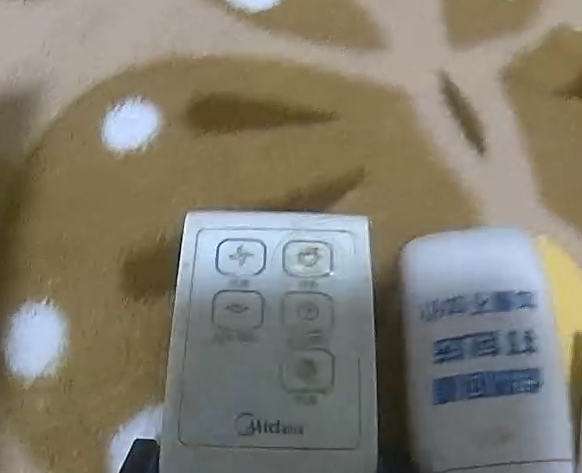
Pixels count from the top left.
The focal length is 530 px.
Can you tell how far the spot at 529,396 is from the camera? about 10.6 centimetres
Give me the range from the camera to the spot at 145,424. about 12.4 centimetres
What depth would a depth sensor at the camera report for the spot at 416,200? about 15.9 centimetres
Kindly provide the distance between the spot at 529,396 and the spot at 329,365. about 4.7 centimetres
